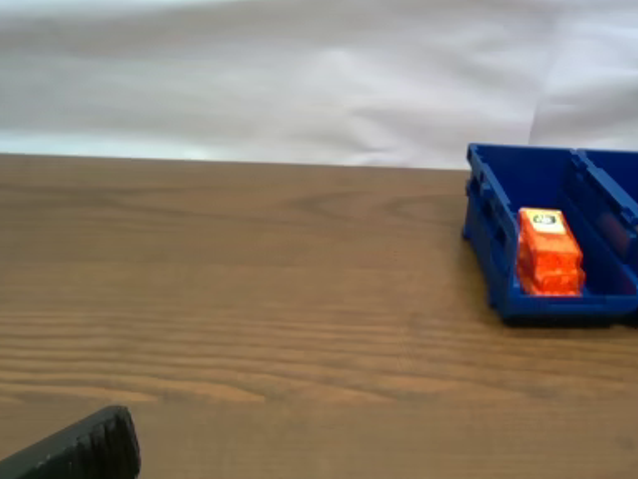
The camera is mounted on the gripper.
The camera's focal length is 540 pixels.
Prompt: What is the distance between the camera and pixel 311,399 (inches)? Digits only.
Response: 12.8

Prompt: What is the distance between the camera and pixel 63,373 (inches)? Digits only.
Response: 13.7

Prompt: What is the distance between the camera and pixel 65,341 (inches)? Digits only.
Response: 14.7

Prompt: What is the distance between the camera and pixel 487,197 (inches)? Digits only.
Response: 15.7

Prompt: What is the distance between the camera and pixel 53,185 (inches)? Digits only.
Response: 22.6

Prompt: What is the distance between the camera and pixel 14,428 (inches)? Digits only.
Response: 12.3

